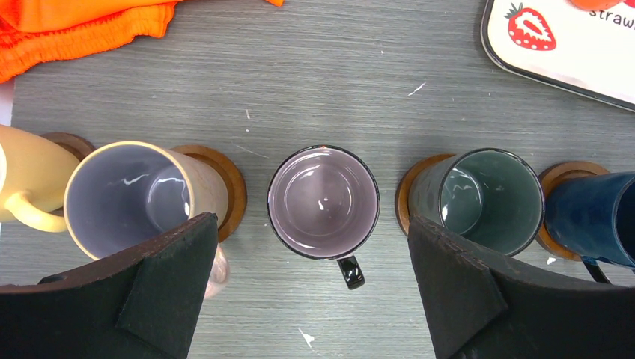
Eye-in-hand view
camera-nearest of the spot at <438, 259> and the spot at <469, 345> ... spot at <469, 345>
further back: the spot at <437, 231> or the spot at <503, 77> ... spot at <503, 77>
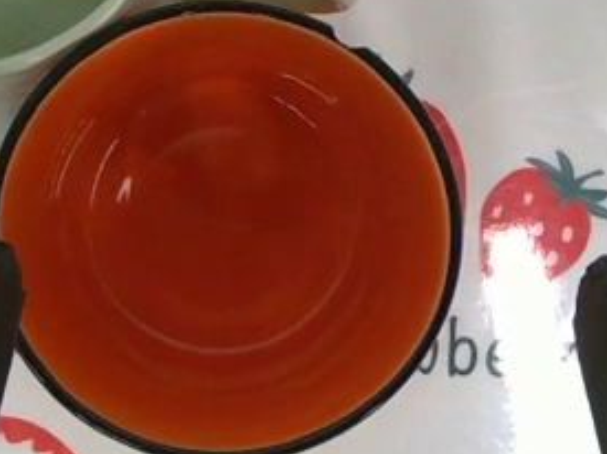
camera-nearest of the spot at <497, 285> and the spot at <151, 42> ... spot at <151, 42>
further back: the spot at <579, 236> or the spot at <389, 351> ... spot at <579, 236>
